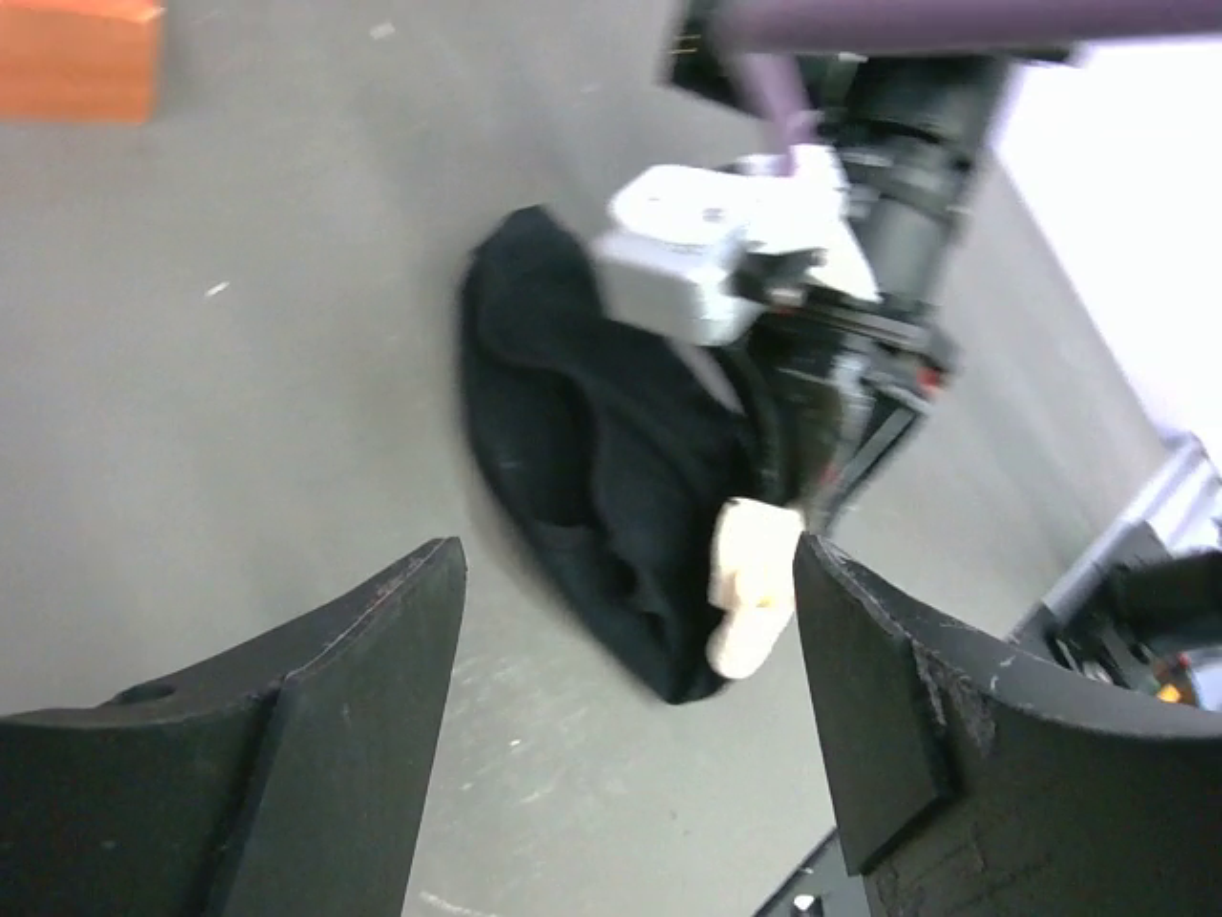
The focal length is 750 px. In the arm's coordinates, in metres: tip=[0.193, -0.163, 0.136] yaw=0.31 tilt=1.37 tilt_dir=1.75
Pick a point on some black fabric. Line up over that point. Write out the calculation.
Black fabric: pixel (604, 447)
Where the gripper would land: (426, 660)
Gap right in the image ≈ 0.059 m
Gap up in the image ≈ 0.088 m
Image right, in the arm's axes = (cos(yaw), sin(yaw)) = (cos(0.31), sin(0.31)) = (0.952, 0.305)
Image up, in the arm's axes = (-sin(yaw), cos(yaw)) = (-0.305, 0.952)
Move = gap right * image right + gap up * image up = 0.059 * (0.952, 0.305) + 0.088 * (-0.305, 0.952) = (0.029, 0.102) m
New position = tip + move = (0.193, -0.163) + (0.029, 0.102) = (0.222, -0.061) m
Length of the move = sqrt(0.029^2 + 0.102^2) = 0.106 m
Lined up to begin with (within 0.02 m)? 0.106 >= 0.02, so no
